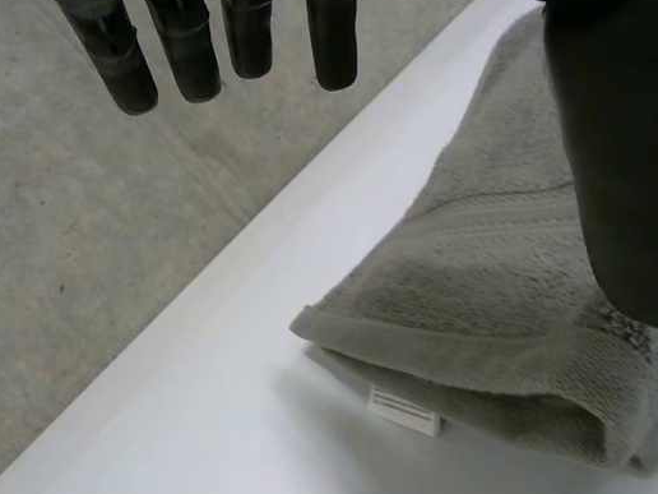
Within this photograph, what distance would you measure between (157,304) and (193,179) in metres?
0.161

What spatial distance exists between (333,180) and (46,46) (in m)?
0.349

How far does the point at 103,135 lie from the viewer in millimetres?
581

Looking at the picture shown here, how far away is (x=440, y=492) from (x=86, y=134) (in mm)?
532

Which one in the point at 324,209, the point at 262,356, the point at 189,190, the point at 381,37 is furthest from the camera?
the point at 381,37

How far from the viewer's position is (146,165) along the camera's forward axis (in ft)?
1.983

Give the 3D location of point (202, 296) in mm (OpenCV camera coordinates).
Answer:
(-143, 56, 570)

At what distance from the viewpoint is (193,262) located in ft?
2.093

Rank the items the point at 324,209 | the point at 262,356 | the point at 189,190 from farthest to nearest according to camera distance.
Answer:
the point at 189,190 → the point at 324,209 → the point at 262,356

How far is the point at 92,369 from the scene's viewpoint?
1.937 ft

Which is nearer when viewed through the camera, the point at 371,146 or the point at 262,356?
the point at 262,356

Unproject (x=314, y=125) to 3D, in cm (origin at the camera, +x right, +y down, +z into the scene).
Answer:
(-2.0, -17.2, 70.5)

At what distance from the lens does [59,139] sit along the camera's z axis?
0.561m

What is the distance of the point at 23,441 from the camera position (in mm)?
563

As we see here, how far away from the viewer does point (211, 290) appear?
570mm

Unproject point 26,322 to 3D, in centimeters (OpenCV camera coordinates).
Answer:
(-33.2, 8.2, 55.8)

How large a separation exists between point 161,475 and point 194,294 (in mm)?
258

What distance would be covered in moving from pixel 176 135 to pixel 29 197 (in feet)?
0.575

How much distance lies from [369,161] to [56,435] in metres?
0.445

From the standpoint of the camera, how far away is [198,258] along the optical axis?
640 mm

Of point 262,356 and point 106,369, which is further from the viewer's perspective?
point 106,369

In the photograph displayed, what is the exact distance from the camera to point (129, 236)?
601 mm

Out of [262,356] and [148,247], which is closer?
[262,356]
